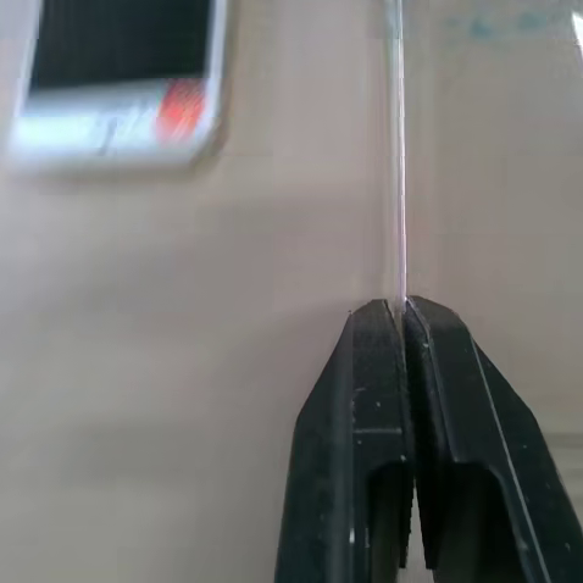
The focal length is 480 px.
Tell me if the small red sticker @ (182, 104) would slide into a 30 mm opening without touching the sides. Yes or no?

Yes.

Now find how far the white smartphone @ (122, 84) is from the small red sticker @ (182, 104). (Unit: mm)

Approx. 18 mm.

